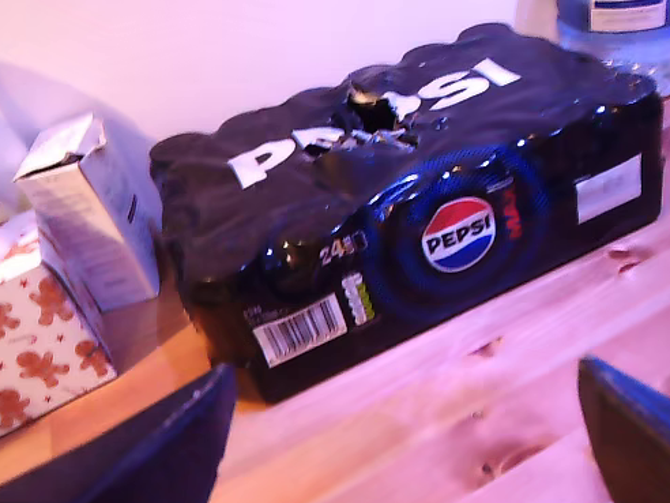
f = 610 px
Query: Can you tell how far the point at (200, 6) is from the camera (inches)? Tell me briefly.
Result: The point at (200, 6) sits about 22.5 inches away.
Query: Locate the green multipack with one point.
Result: I can't tell, because I don't see any green multipack.
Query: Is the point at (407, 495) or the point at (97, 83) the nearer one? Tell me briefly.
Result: The closer one is the point at (407, 495).
